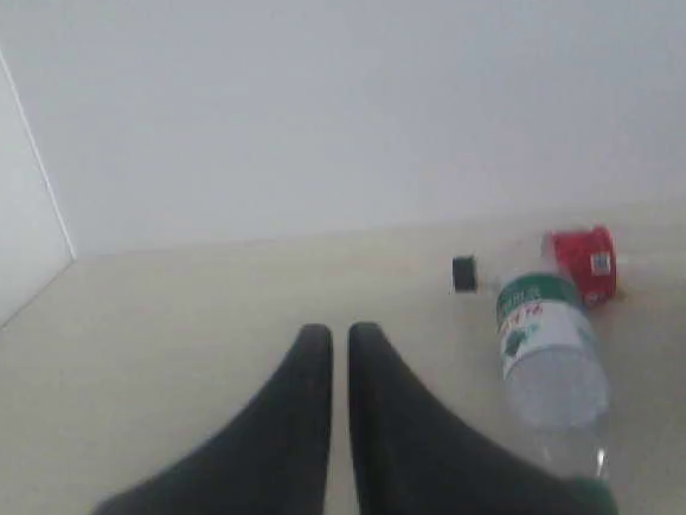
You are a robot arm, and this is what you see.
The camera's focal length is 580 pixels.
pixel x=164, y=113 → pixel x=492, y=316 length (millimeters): 433
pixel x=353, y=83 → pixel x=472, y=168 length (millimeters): 167
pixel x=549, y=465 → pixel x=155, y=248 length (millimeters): 553
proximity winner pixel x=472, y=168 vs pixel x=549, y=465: pixel x=549, y=465
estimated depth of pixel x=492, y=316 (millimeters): 518
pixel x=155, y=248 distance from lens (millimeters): 757
